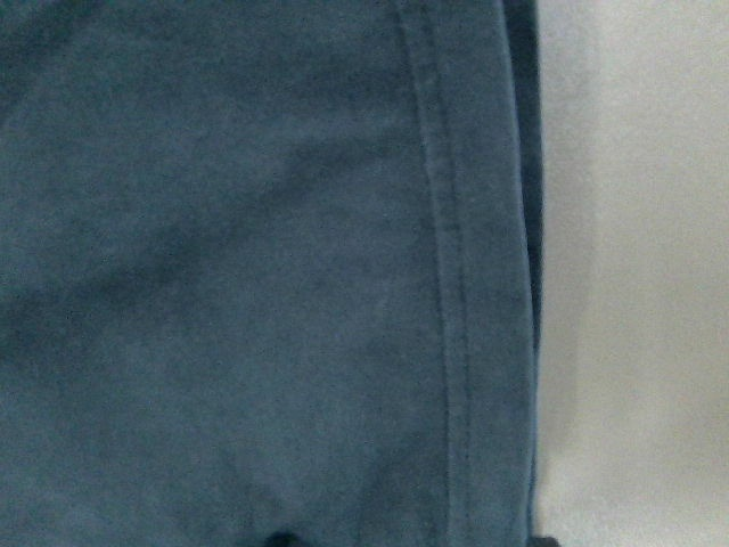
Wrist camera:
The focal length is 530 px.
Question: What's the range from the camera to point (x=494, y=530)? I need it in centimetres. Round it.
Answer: about 14 centimetres

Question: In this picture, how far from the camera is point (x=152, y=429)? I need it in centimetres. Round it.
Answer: about 14 centimetres

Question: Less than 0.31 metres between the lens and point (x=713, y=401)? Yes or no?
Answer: yes

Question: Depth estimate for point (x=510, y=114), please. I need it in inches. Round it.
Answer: about 5 inches

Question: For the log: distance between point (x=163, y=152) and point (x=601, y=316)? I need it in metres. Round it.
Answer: about 0.12 metres

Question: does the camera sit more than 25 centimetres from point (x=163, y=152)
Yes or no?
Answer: no

